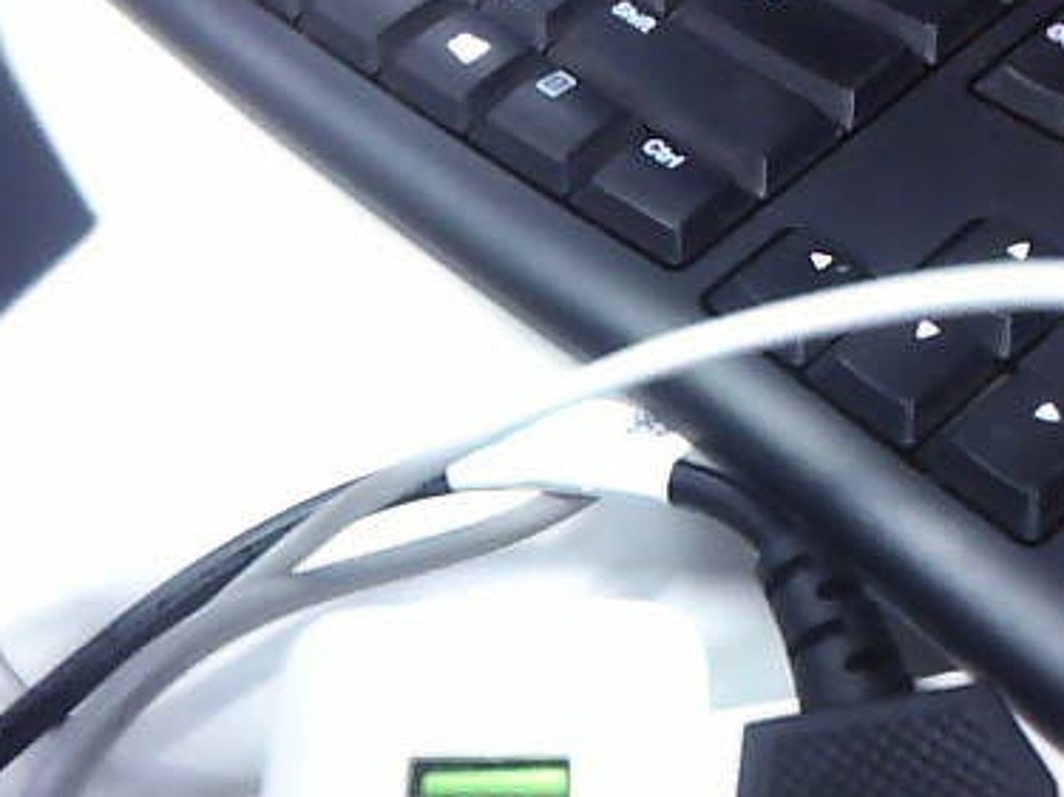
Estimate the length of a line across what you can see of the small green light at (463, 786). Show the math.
True span ≈ 1.2 cm
Endpoints: (406, 788), (570, 784)
Apparent span = sqrt((570 - 406)^2 + (788 - 784)^2) = 164 px
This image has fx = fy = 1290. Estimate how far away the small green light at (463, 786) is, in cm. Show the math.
Distance from the camera = focal length * true span / apparent span = 1290 * 1.2 / 164 = 9.4 cm
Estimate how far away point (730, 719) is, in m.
0.167
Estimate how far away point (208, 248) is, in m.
0.250
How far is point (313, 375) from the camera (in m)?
0.227
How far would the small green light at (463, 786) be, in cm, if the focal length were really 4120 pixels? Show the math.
Distance from the camera = focal length * true span / apparent span = 4120 * 1.2 / 164 = 30.1 cm
